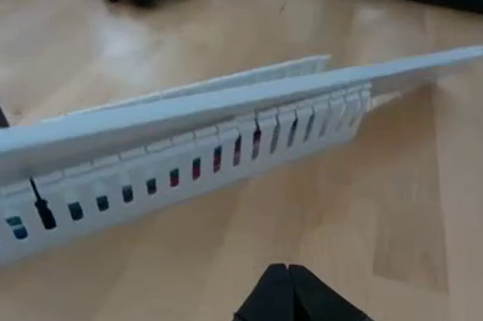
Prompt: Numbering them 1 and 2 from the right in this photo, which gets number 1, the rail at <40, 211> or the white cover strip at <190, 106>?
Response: the white cover strip

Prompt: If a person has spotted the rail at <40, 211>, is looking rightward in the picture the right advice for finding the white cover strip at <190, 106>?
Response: yes

